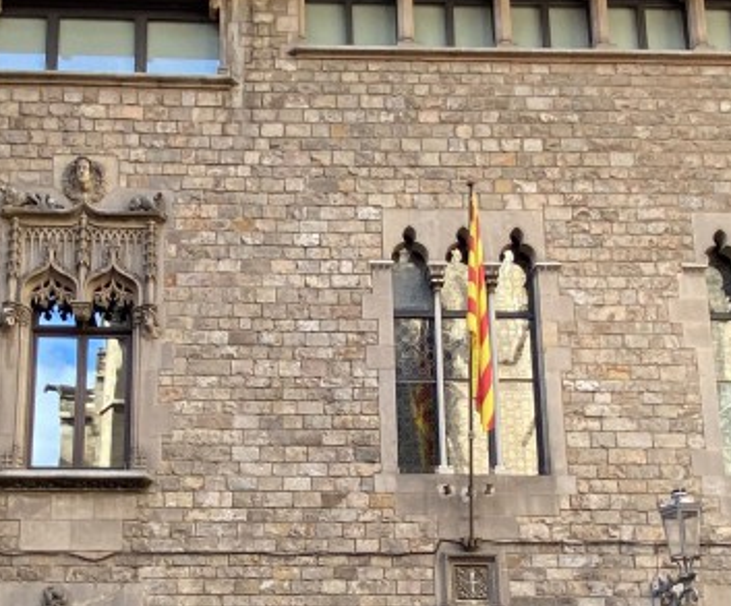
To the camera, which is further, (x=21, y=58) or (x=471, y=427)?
(x=21, y=58)

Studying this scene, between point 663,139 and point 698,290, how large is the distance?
1701 mm

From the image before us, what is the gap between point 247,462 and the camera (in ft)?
44.3

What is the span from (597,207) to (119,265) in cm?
479

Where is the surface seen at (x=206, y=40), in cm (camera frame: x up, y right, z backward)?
(274, -165, -1537)

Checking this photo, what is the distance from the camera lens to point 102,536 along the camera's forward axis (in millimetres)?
13236

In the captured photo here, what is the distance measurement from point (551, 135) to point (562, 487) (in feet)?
12.3

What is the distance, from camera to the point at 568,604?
42.8ft

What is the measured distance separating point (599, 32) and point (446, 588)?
617cm

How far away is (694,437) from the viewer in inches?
537

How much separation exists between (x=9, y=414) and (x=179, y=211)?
2.57 metres

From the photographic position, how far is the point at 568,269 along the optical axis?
14.3m

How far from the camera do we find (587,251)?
47.0 ft

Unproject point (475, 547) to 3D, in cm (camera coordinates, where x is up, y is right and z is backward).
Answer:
(-226, 102, -1314)

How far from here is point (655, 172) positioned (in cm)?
1467

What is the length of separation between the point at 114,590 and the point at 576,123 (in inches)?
259

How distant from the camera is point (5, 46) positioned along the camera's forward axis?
1534 cm

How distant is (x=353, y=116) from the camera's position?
48.7 ft

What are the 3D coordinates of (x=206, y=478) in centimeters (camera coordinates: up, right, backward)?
(-164, -148, -1343)
